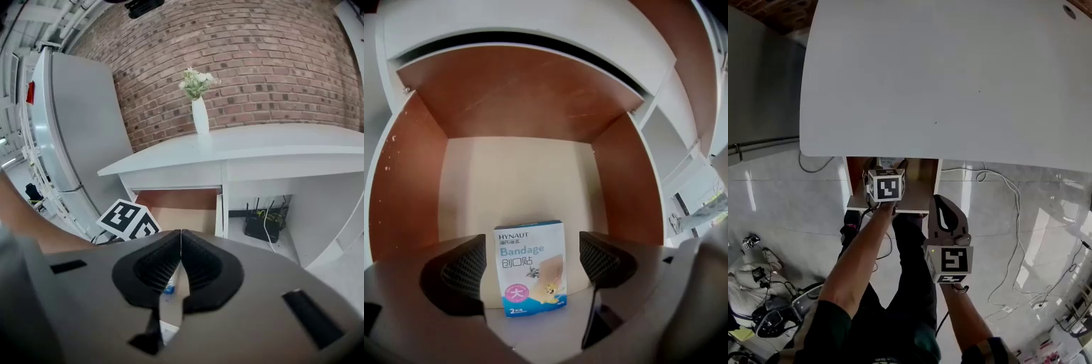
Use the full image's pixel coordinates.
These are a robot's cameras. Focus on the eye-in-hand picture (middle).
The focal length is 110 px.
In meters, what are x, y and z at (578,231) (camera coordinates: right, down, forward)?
(0.051, 0.076, 0.155)

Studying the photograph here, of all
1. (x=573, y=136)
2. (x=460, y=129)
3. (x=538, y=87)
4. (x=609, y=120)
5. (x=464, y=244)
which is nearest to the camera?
(x=464, y=244)

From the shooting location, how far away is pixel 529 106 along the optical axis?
11.7cm

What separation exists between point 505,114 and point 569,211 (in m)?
0.165

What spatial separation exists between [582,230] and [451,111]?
0.248m

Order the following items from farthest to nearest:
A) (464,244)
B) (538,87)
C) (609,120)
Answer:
(609,120) → (538,87) → (464,244)

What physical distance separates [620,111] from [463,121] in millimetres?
224

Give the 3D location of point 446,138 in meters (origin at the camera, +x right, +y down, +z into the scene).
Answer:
(-0.152, -0.068, 0.121)

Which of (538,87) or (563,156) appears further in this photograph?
(563,156)

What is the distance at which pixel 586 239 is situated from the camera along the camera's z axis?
75 millimetres

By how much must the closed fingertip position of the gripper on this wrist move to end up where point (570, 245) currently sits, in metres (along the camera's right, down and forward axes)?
(0.039, 0.039, 0.035)

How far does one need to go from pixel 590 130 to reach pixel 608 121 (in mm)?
33

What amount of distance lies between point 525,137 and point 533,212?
0.123 meters

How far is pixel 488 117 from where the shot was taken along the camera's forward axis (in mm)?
119

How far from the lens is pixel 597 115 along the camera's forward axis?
0.139 meters

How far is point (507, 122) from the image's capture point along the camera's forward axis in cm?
13.5

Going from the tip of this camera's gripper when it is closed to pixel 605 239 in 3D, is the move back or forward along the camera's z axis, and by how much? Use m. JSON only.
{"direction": "back", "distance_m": 0.046}

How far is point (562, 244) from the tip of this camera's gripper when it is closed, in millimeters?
34

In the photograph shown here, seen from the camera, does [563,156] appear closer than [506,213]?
No

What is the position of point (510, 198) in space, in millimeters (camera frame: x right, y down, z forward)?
(-48, 22, 140)

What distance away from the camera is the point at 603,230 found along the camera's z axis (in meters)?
0.168

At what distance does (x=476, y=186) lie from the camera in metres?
0.129

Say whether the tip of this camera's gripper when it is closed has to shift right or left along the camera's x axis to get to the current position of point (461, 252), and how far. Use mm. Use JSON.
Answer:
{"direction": "left", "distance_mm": 44}

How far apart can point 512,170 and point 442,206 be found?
0.114 m

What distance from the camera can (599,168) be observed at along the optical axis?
0.195 metres

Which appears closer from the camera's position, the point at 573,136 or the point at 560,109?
the point at 560,109

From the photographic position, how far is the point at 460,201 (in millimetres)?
117
